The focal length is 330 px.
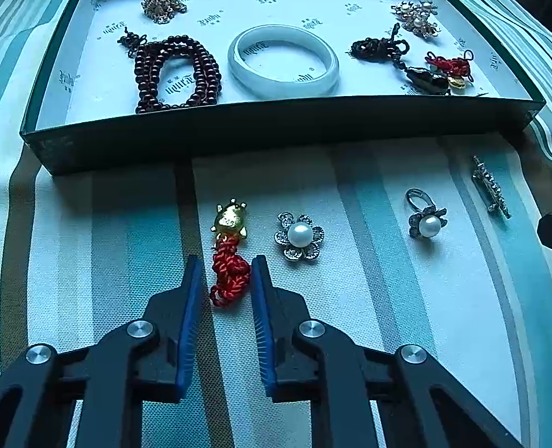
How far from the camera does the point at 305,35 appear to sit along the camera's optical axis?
0.195 m

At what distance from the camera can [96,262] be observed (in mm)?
127

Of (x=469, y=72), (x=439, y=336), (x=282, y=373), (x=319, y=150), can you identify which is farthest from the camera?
(x=469, y=72)

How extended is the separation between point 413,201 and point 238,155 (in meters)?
0.093

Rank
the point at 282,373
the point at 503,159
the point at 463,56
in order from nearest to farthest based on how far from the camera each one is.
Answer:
1. the point at 282,373
2. the point at 503,159
3. the point at 463,56

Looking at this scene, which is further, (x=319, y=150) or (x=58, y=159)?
(x=319, y=150)

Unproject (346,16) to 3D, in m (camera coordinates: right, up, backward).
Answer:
(0.065, 0.167, -0.230)

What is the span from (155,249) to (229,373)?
0.060m

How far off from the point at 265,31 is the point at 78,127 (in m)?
0.143

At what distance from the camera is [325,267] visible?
0.142 metres

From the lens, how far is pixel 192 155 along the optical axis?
0.493 ft

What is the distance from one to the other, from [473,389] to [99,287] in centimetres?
17.8

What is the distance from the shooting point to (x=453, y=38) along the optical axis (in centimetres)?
24.7

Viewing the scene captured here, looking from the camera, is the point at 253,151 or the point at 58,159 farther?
the point at 253,151

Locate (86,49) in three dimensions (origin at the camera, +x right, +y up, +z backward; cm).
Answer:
(-13.1, 12.2, -17.9)

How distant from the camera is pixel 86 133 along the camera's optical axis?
0.384 feet

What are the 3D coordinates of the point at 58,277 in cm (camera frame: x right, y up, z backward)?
(-9.3, -2.6, -12.1)

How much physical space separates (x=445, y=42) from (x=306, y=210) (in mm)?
230

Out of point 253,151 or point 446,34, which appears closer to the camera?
point 253,151

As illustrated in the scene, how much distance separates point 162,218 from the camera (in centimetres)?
14.0

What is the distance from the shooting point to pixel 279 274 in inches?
5.41

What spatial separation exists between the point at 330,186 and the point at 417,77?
11.2 cm

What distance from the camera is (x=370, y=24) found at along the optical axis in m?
0.231
